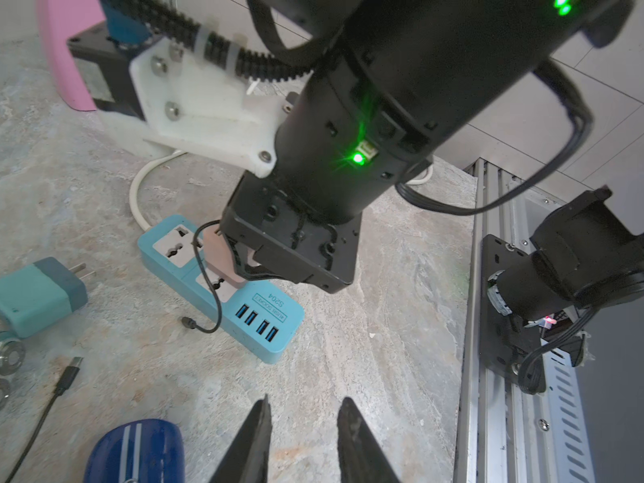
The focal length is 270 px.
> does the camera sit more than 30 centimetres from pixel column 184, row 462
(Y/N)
N
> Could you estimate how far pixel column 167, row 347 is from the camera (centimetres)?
About 22.0 centimetres
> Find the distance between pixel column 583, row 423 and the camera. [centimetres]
About 30.7 centimetres
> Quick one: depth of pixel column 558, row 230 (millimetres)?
About 282 millimetres
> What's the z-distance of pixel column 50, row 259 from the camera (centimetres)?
About 20.6 centimetres
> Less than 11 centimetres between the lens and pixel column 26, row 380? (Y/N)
N
